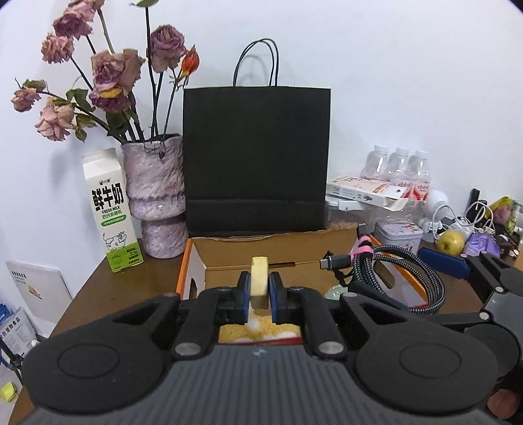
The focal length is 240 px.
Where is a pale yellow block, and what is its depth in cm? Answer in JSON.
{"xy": [259, 284], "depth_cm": 12.4}
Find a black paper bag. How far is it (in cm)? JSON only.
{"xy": [257, 157], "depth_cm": 40.1}
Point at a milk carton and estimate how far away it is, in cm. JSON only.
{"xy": [109, 209], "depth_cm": 37.7}
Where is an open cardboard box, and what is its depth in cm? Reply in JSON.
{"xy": [278, 252], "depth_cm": 44.2}
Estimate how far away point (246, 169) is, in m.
0.408
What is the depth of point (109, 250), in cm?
39.7
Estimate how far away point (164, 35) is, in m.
0.249
